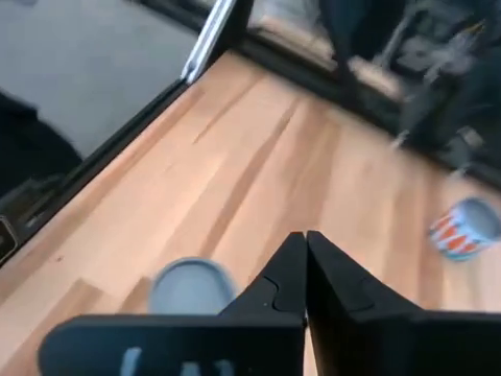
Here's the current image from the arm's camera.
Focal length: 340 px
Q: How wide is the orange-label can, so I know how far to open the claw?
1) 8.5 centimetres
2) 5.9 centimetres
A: 2
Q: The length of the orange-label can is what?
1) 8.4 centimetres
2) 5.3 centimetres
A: 1
